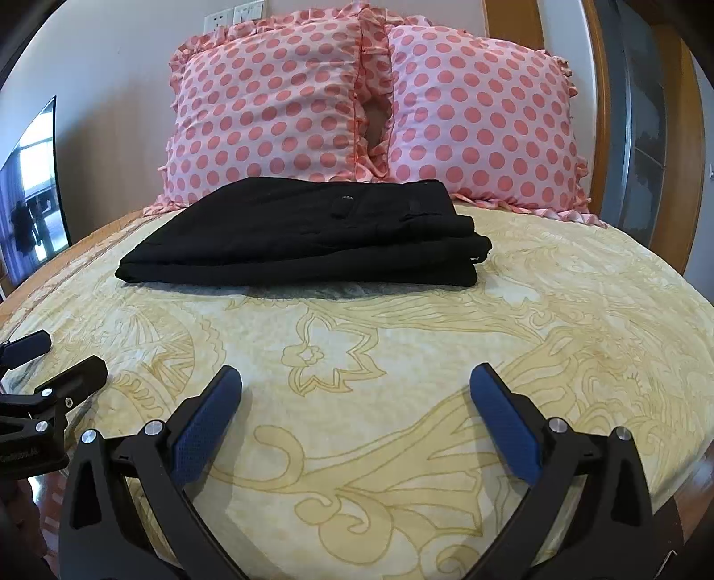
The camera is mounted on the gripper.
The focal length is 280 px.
**Question:** Is the surface at [304, 369] out past 60 mm from the camera? Write 1 for yes and 0 for no.
**Answer:** 1

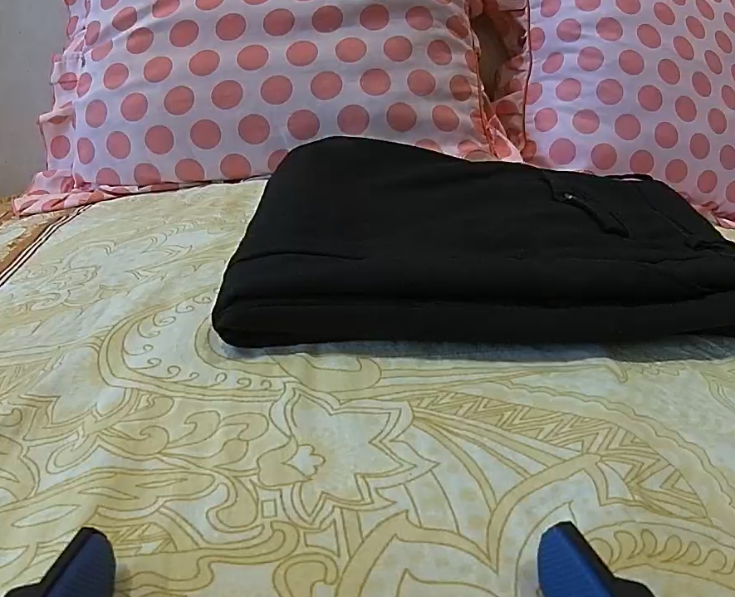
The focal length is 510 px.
**Question:** Is the surface at [656, 505] out past 60 mm from the camera? Write 1 for yes and 0 for no.
**Answer:** 1

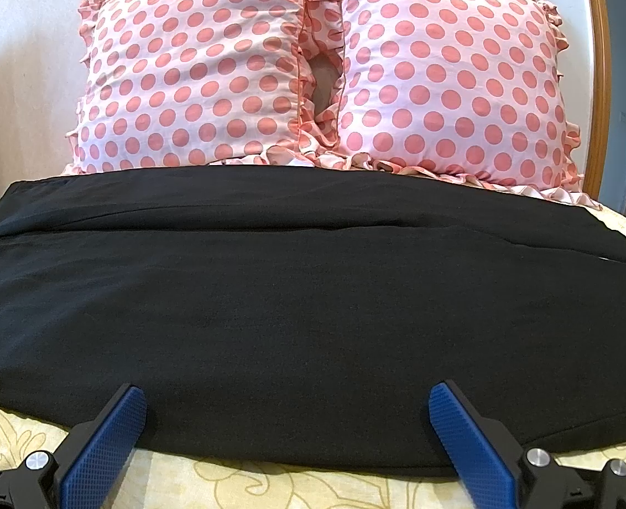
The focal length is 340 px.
**Question:** Is the surface at [330, 294] out past 260 mm from the camera? Write 1 for yes and 0 for no.
**Answer:** 0

